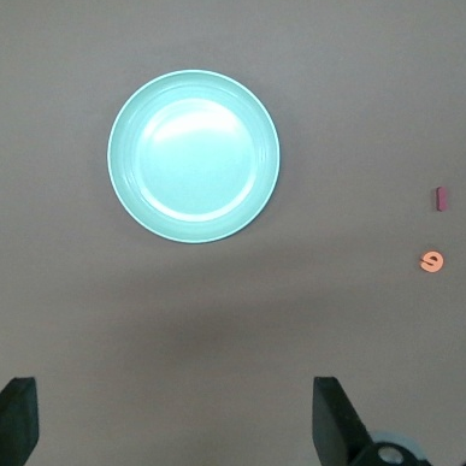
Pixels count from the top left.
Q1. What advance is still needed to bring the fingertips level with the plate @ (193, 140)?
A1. The fingertips would come level with the plate @ (193, 140) after a forward move of 0.399 m.

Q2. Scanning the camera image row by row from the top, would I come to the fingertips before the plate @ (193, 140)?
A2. No.

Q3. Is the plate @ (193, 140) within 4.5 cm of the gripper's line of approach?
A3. No

